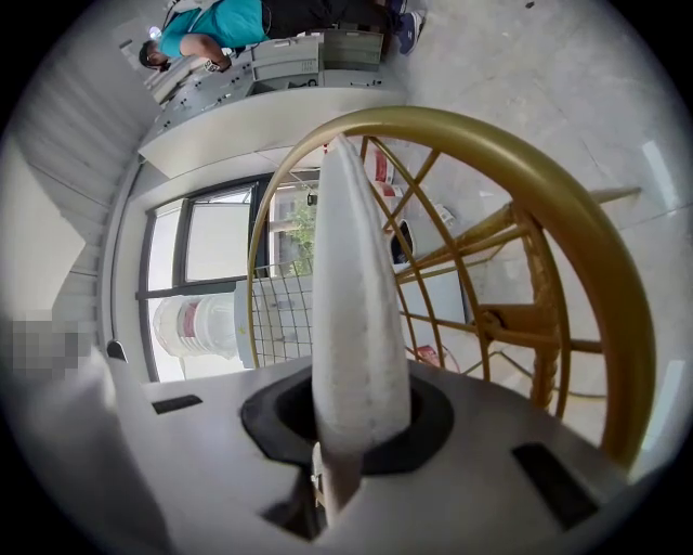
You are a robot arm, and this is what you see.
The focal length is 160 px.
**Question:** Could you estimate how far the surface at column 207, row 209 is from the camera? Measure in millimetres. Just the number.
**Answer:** 1215

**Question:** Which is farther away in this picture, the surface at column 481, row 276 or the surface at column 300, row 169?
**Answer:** surface at column 300, row 169

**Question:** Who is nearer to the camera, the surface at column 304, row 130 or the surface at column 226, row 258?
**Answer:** surface at column 304, row 130

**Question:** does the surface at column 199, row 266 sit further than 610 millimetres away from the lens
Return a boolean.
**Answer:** True

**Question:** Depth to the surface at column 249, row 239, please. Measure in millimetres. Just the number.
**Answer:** 1112

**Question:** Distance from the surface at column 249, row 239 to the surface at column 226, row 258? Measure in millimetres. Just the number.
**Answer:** 325

